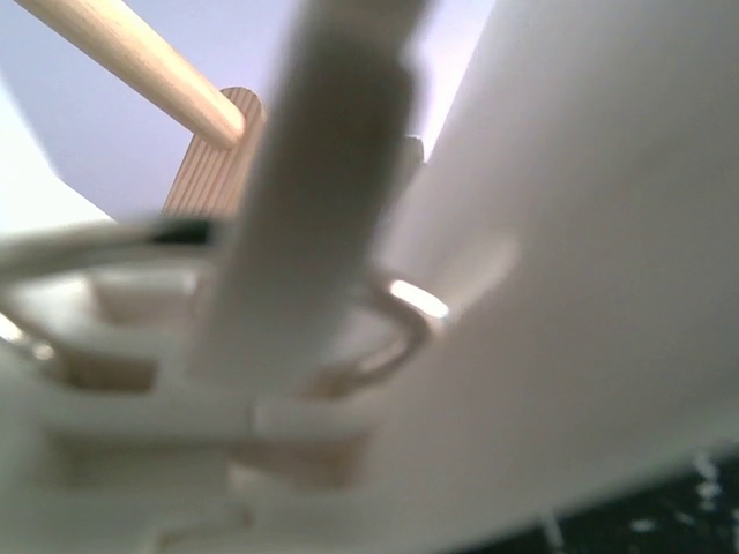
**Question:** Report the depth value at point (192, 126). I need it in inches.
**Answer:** 10.8 inches.

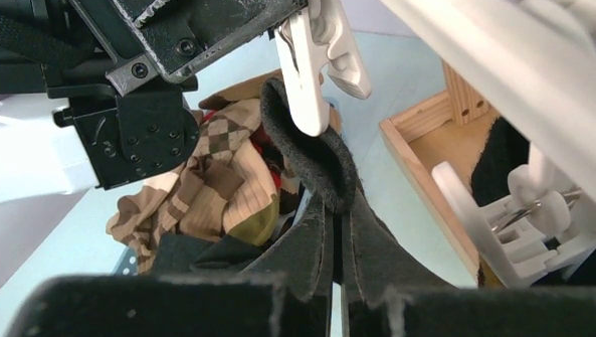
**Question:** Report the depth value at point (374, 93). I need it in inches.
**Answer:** 26.0 inches.

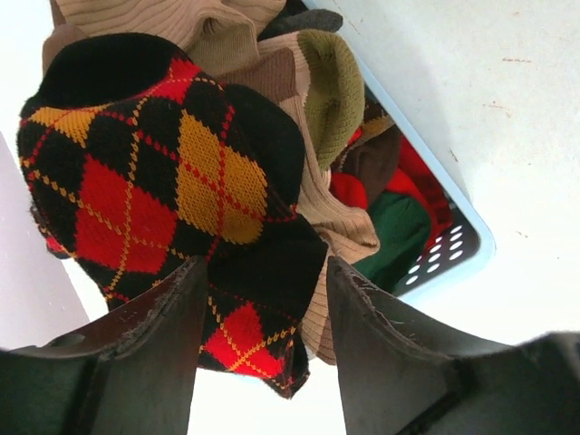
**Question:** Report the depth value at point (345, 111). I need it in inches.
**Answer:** 6.1 inches.

